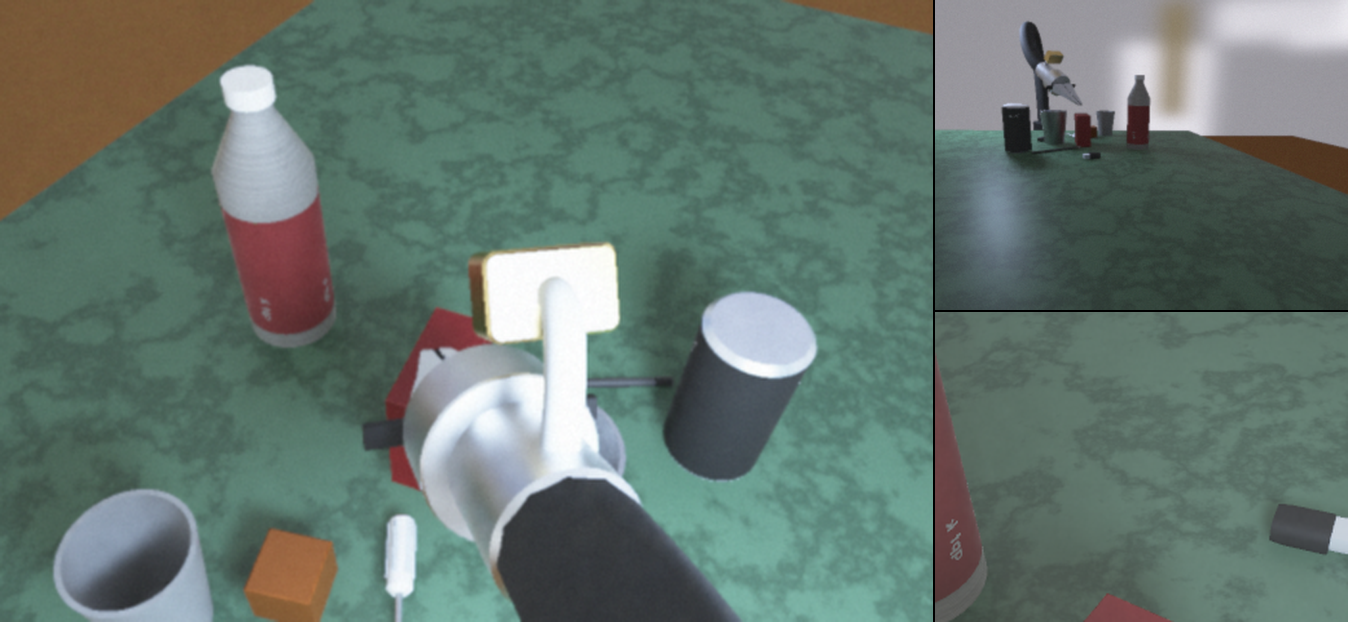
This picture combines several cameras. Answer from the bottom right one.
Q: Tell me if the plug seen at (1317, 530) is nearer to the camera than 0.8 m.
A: yes
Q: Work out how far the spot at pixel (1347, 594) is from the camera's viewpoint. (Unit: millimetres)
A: 327
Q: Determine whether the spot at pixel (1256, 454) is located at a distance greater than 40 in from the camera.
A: no
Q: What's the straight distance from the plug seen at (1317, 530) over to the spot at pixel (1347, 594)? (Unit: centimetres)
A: 3.2
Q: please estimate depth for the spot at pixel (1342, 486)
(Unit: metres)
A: 0.386
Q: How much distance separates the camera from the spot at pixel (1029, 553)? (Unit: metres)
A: 0.353
